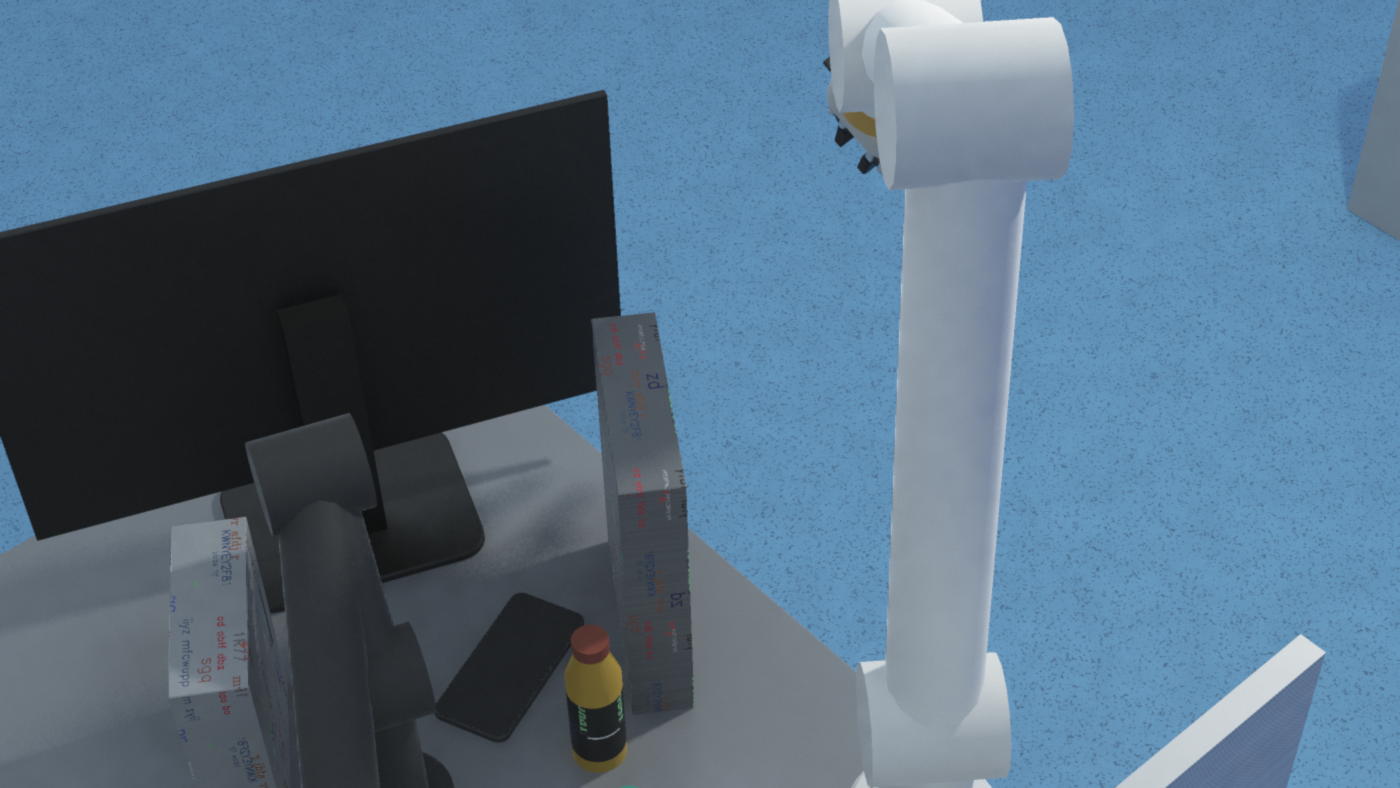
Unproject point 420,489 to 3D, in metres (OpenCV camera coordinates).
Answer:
(-0.260, 0.089, 2.055)

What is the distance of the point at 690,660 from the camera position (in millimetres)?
1838

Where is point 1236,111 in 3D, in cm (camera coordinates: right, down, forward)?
(92.0, -48.4, 379.0)

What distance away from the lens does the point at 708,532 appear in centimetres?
313.8

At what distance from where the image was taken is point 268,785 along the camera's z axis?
172.8 centimetres

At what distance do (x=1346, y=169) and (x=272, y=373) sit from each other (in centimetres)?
232.6

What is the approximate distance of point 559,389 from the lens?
201.6 cm

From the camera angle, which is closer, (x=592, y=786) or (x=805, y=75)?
(x=592, y=786)

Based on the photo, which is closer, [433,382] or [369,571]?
[369,571]

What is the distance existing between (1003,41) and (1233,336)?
2216mm

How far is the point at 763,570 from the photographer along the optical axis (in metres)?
3.09

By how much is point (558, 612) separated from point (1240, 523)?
4.848 ft

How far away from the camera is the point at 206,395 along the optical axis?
6.144ft

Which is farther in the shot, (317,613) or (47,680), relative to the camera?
(47,680)

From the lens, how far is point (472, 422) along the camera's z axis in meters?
2.00

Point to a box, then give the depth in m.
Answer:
[645, 511], 1.700 m

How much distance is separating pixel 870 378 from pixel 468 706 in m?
1.57

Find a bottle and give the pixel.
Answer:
(595, 702)

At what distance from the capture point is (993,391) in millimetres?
1427
